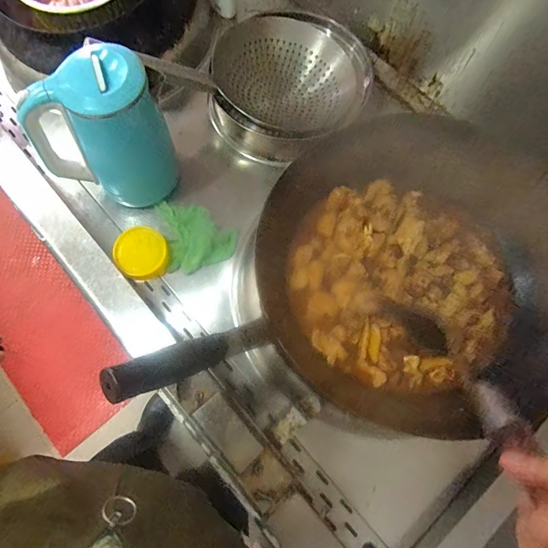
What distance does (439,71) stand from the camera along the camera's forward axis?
0.733m

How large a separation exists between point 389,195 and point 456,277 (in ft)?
0.504

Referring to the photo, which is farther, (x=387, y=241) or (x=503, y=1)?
(x=503, y=1)

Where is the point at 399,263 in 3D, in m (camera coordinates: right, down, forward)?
(0.173, -0.014, 0.553)

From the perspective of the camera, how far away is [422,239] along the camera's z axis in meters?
0.552

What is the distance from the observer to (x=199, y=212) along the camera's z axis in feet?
2.170

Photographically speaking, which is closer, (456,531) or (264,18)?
(456,531)

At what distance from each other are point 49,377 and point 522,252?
1.377 meters

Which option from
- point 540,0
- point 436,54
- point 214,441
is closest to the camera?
point 214,441

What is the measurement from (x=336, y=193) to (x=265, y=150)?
23.9 centimetres

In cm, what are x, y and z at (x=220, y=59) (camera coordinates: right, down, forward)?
(-11.0, -42.1, 73.4)

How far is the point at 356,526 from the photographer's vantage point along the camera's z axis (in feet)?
1.819

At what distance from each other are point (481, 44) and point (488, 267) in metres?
0.396

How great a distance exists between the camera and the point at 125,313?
582 millimetres

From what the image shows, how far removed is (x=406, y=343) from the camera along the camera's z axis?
532mm

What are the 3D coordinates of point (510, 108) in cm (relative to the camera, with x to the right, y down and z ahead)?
(39.8, -28.3, 70.0)

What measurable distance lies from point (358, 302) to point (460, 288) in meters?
0.155

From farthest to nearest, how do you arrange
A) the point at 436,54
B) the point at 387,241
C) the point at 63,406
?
the point at 63,406
the point at 436,54
the point at 387,241

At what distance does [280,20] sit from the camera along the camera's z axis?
78.2cm

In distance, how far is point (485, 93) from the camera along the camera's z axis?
71.2cm

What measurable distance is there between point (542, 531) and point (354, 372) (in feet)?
1.007

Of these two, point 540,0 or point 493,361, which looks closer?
point 493,361

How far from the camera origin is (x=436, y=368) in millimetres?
526
